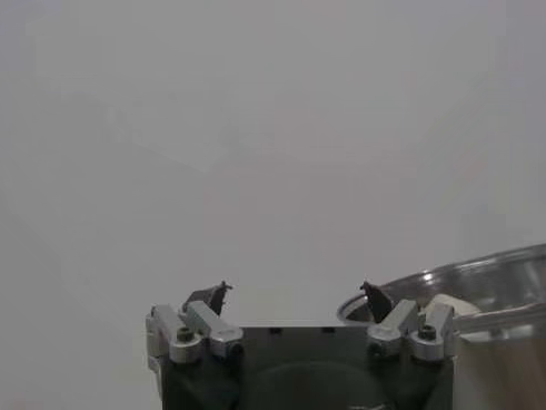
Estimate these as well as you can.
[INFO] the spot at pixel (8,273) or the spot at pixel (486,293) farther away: the spot at pixel (8,273)
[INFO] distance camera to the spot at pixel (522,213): 64.3 centimetres
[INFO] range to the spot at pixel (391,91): 62.2 centimetres
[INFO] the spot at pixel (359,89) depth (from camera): 61.5 centimetres
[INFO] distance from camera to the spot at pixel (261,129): 59.1 centimetres
